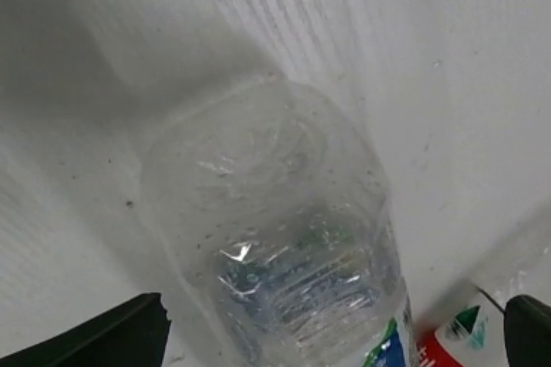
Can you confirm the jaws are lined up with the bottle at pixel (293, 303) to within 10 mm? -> no
